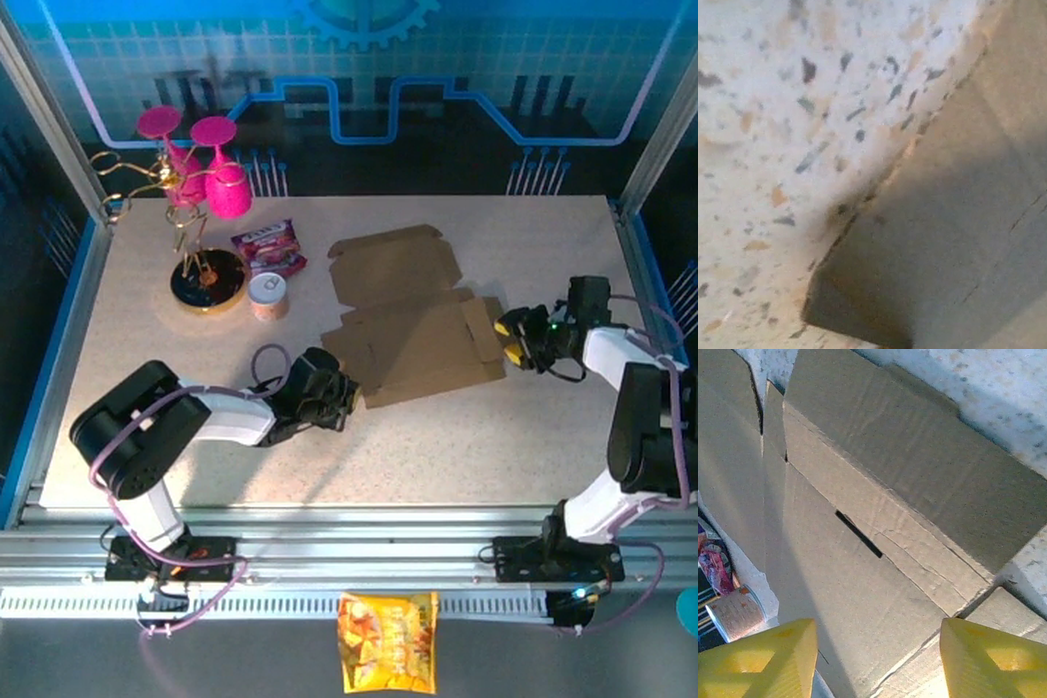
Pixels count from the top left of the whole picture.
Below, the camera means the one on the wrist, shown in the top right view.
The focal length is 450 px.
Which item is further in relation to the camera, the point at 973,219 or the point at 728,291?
the point at 973,219

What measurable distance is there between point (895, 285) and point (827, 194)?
0.035 metres

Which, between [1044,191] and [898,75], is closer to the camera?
[898,75]

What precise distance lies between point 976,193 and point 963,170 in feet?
0.037

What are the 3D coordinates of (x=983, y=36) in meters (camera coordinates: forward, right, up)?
(0.067, 0.017, 0.020)

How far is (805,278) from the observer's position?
6.9 cm

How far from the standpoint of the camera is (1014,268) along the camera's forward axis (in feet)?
0.457

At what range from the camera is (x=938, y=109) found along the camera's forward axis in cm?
7.0

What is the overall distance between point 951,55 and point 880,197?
0.93 inches

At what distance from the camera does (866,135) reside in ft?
0.202

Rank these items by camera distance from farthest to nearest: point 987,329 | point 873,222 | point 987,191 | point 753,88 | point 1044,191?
1. point 987,329
2. point 1044,191
3. point 987,191
4. point 873,222
5. point 753,88

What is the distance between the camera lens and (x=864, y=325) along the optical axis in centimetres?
9.0

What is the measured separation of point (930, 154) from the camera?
74 millimetres

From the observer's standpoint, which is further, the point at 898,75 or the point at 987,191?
the point at 987,191

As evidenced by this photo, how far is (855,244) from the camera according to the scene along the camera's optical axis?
7.4cm

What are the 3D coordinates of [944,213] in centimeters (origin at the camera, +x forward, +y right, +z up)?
(8.8, 1.4, -0.8)

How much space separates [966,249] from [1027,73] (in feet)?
0.144

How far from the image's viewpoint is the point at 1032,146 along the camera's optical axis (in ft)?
0.324

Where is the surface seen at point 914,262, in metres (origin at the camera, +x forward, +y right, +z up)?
(0.091, 0.009, -0.018)

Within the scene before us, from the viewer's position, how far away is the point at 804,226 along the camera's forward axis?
6.3 cm

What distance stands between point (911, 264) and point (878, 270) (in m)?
0.010

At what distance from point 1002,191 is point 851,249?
44 millimetres

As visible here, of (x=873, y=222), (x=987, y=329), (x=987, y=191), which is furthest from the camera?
(x=987, y=329)
